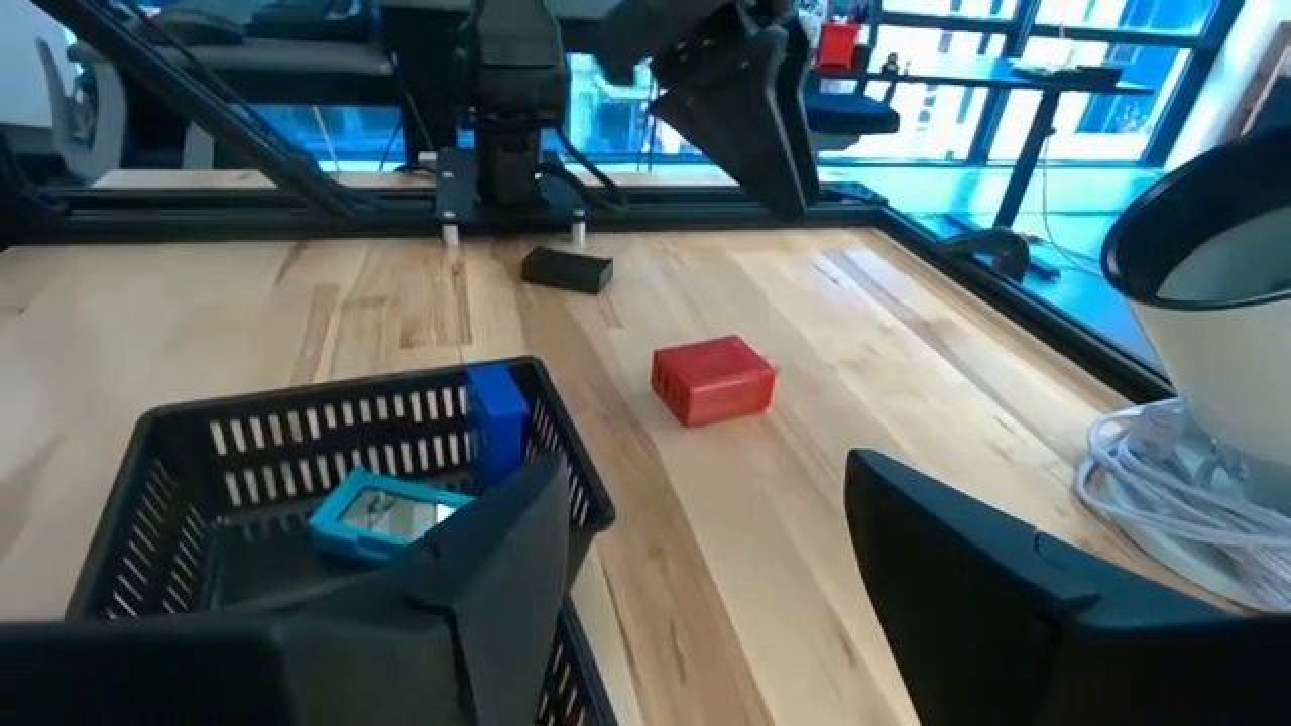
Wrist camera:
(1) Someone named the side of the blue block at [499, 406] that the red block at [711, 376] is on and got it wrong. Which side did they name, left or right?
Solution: left
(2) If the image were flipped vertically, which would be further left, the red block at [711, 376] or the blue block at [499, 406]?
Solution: the blue block
